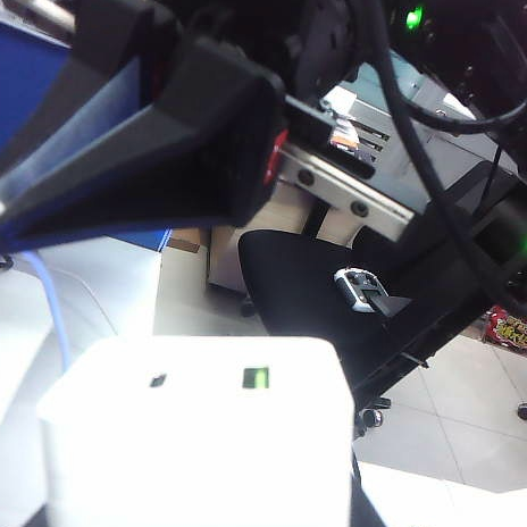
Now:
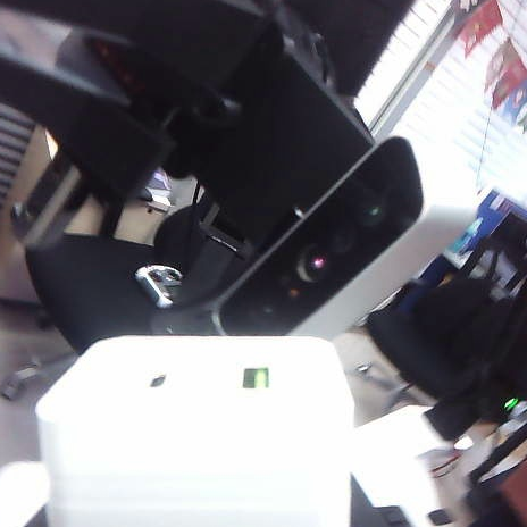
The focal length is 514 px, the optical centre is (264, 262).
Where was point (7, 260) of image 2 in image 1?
[222, 251]
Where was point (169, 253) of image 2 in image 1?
[369, 260]
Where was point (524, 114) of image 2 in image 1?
out of view
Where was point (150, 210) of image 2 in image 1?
[354, 214]
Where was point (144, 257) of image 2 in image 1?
[344, 259]
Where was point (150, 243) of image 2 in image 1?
[349, 246]
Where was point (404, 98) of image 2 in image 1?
out of view
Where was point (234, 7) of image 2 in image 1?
out of view
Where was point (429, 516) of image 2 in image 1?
out of view
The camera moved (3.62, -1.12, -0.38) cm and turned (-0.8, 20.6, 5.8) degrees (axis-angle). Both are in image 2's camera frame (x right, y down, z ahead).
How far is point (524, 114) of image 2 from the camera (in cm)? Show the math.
Match in image 1: out of view, so can't triangulate
Depth ~ 264.7 cm
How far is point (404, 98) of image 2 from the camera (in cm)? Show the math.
Match in image 1: out of view, so can't triangulate
Depth ~ 231.0 cm
